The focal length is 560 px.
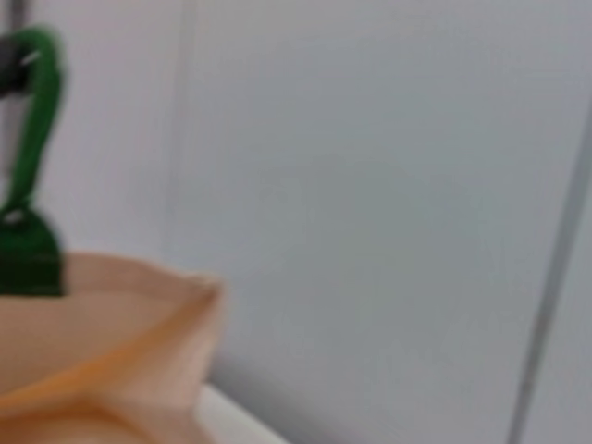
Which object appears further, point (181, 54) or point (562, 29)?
point (181, 54)

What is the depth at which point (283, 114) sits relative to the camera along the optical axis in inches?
21.21

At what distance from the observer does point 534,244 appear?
41.7cm

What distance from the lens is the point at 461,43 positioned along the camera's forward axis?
432 mm

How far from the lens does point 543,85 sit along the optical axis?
400 millimetres

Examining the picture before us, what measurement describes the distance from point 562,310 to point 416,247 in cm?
11.9

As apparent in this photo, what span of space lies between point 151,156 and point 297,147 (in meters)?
0.22

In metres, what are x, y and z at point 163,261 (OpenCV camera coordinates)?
(-0.167, 0.046, 0.676)

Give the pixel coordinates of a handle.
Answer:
(32,138)

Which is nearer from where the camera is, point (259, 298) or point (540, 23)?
point (540, 23)

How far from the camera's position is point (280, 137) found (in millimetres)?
544

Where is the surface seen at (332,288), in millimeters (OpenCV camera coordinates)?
(28, 61, 524)

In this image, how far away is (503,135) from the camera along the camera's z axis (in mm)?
419

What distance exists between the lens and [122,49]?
0.68 metres

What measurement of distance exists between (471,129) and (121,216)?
1.514ft

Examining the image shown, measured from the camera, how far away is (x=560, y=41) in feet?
1.28

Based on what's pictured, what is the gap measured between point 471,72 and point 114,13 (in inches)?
17.87
